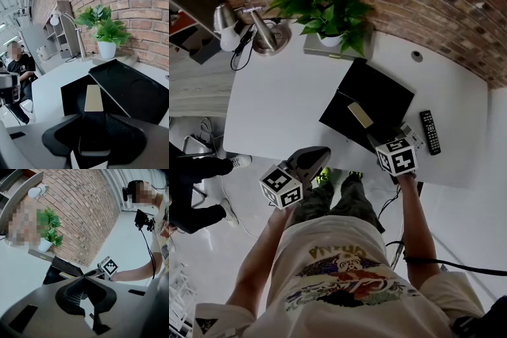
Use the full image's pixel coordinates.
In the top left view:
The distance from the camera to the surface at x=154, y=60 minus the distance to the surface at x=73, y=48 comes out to -41 cm.
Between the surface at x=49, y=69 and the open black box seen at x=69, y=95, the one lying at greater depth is the surface at x=49, y=69.
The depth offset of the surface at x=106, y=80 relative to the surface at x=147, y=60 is -10 cm.
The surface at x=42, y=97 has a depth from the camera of 32 cm.
